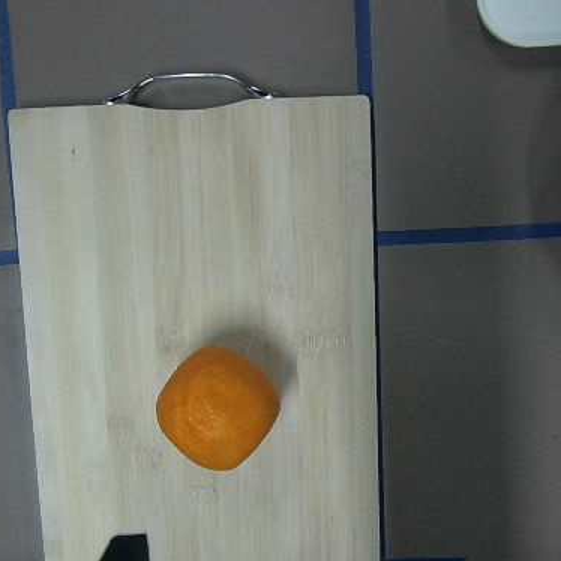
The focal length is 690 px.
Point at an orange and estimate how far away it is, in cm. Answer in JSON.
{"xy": [218, 408], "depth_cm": 41.7}
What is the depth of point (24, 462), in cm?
49.6
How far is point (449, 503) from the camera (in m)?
0.496
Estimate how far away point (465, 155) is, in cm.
46.2
